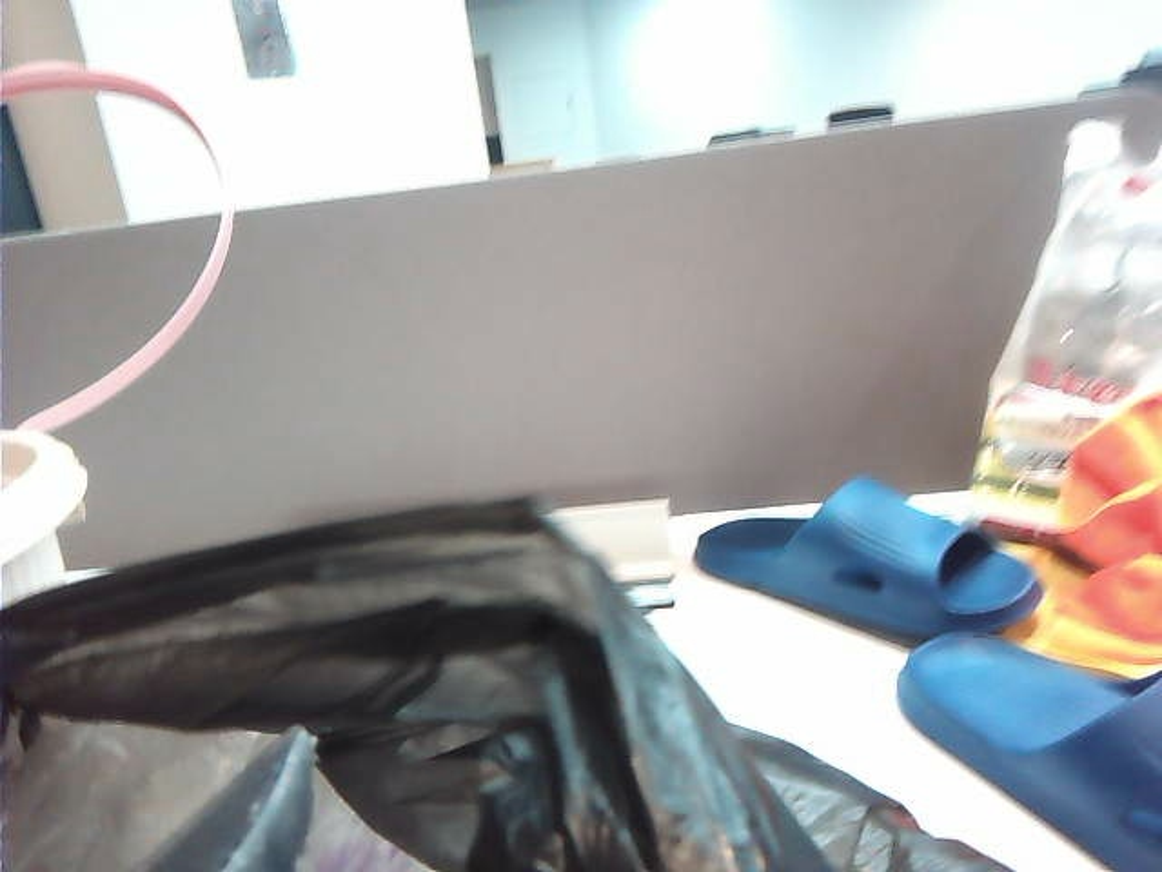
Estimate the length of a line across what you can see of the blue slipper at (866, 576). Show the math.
Actual span ~ 10.2 cm
Opposite edges: (850, 622), (896, 492)
Span in pixels = sqrt((896 - 850)**2 + (622 - 492)**2) = 138 px
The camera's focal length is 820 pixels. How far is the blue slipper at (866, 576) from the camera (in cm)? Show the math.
Depth = focal length * actual span / span in pixels = 820 * 10.2 / 138 = 60.6 cm
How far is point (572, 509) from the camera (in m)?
0.755
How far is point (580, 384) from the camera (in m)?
0.742
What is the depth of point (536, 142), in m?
6.056
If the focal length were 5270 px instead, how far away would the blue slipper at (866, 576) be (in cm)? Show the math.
Depth = focal length * actual span / span in pixels = 5270 * 10.2 / 138 = 389.5 cm
